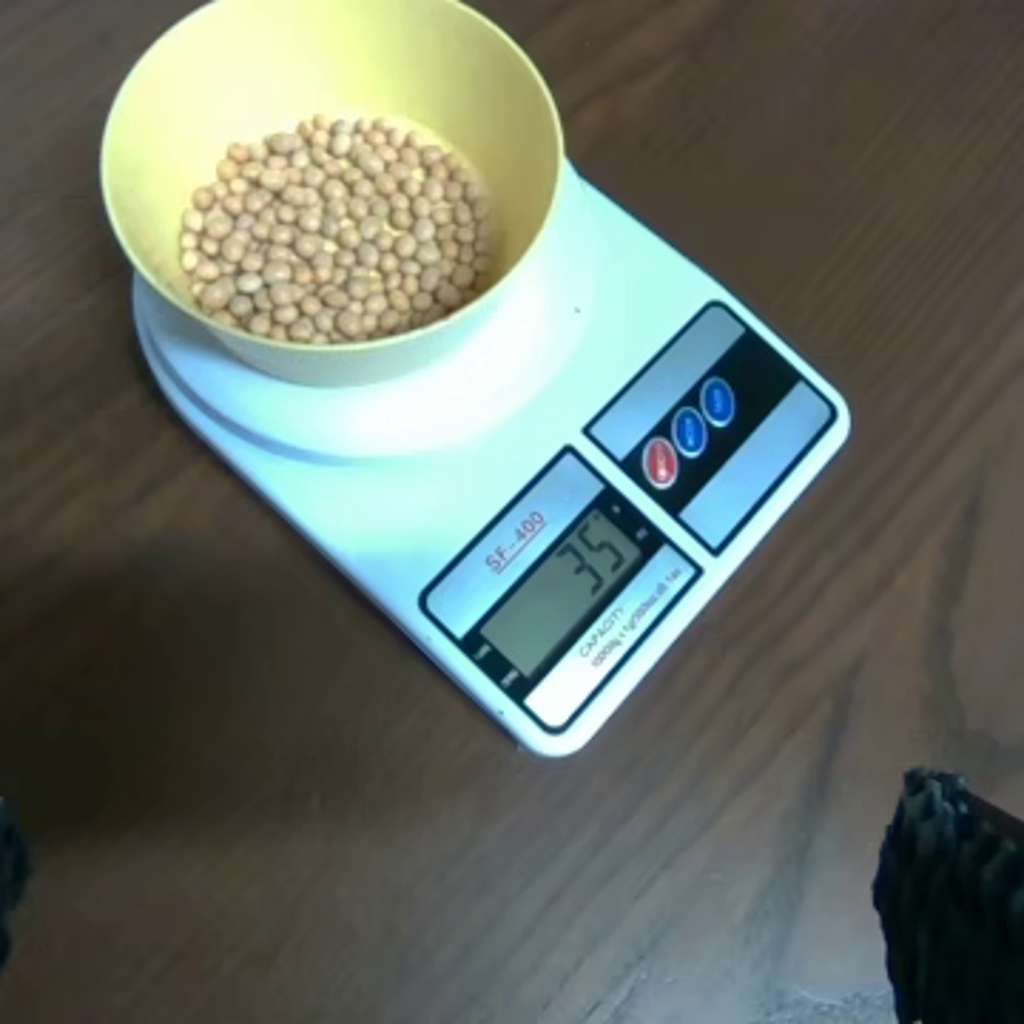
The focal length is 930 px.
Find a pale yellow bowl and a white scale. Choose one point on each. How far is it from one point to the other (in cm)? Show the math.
Pale yellow bowl: at (265, 61), depth ≈ 27.1 cm
White scale: at (539, 487), depth ≈ 27.4 cm
Gap in the image plane ≈ 14.9 cm
Depth gap = 27.4 - 27.1 = 0.3 cm
Total distance = √(gap in the image plane² + depth gap²) = √(14.9² + 0.3²) = 14.9 cm
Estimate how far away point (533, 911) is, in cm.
25.0
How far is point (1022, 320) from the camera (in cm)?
33.1
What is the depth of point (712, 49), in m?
0.372
